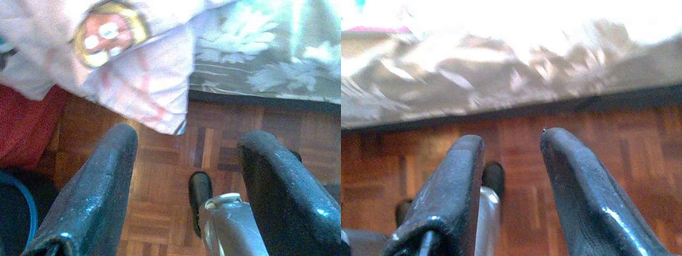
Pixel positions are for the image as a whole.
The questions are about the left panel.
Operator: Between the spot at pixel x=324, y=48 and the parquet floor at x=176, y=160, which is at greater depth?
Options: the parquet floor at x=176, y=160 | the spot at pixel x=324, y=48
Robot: the parquet floor at x=176, y=160
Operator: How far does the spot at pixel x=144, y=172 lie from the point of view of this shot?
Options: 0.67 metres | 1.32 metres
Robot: 0.67 metres
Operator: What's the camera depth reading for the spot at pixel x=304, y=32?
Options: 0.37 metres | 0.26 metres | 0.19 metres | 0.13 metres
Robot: 0.26 metres
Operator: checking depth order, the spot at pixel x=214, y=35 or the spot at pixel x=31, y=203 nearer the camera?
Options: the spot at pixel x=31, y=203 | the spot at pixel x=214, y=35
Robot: the spot at pixel x=214, y=35
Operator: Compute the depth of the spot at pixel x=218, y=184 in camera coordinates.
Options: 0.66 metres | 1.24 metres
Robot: 0.66 metres
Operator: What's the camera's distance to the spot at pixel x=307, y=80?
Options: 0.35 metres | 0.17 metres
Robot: 0.35 metres
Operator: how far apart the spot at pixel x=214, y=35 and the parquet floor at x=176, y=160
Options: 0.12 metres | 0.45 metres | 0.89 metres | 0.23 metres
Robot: 0.45 metres
